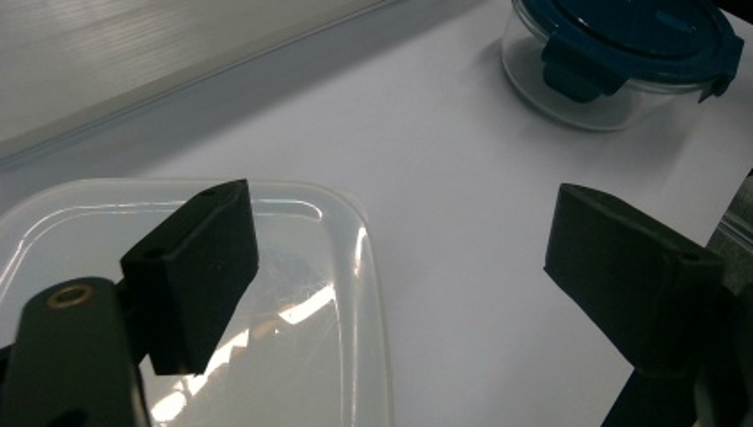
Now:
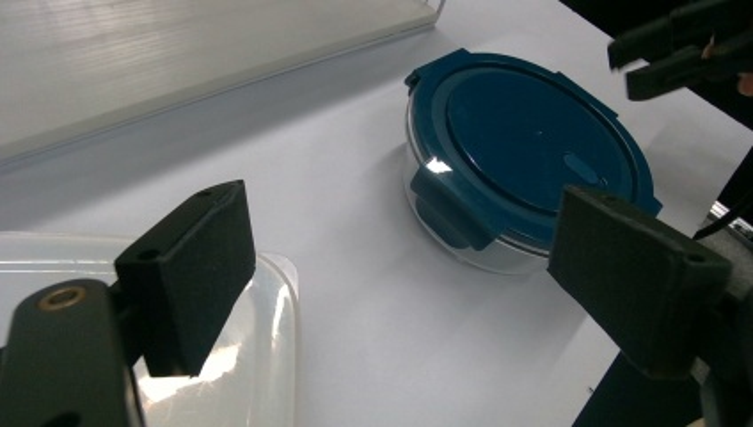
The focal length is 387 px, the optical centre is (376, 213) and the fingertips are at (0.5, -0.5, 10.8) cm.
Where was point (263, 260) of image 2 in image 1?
[336, 196]
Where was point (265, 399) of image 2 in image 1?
[353, 318]
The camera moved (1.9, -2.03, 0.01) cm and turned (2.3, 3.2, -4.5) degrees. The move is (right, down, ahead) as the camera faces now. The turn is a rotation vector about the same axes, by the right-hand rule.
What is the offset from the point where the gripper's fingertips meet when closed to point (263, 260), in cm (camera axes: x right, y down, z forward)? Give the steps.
Match in image 1: (336, 196)
Lens distortion: small
With the camera's turn undone = (336, 196) rotated by (-2.3, -3.2, 4.5) degrees = (315, 208)
Disparity in x = 315 - 263 = 52 px
Pixels from centre = 315 - 376 = -61 px
Depth = (focal length × move right - pixels from centre × move ahead) / disparity = (387 × 1.9 - (-61) × 0.01) / 52 = (735.3 - (-0.61)) / 52 = 735.91 / 52 = 14.2 cm
Right of the camera = (x - centre x) × depth / focal length = (263 - 376) × 14.2 / 387 = -4.1 cm
Down from the camera = (y - centre y) × depth / focal length = (260 - 213) × 14.2 / 387 = 1.7 cm
Offset = (right, down, depth) - fingertips = (-4.1, 1.7, 14.2) - (0.5, -0.5, 10.8) = (-4.6, 2.2, 3.4) cm
Would the fingertips close on that exact spot? no
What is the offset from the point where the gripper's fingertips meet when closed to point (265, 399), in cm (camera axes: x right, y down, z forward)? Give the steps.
Match in image 1: (353, 318)
Lens distortion: small
With the camera's turn undone = (353, 318) rotated by (-2.3, -3.2, 4.5) degrees = (322, 332)
Disparity in y = 332 - 399 = -67 px
Pixels from centre = 332 - 213 = 119 px
Depth = (focal length × move down - pixels from centre × move ahead) / disparity = (387 × (-2.03) - 119 × 0.01) / (-67) = (-785.61 - 1.19) / (-67) = -786.8 / (-67) = 11.7 cm
Right of the camera = (x - centre x) × depth / focal length = (265 - 376) × 11.7 / 387 = -3.4 cm
Down from the camera = (y - centre y) × depth / focal length = (399 - 213) × 11.7 / 387 = 5.6 cm
Offset = (right, down, depth) - fingertips = (-3.4, 5.6, 11.7) - (0.5, -0.5, 10.8) = (-3.9, 6.1, 0.9) cm
Would the fingertips close on that exact spot? no
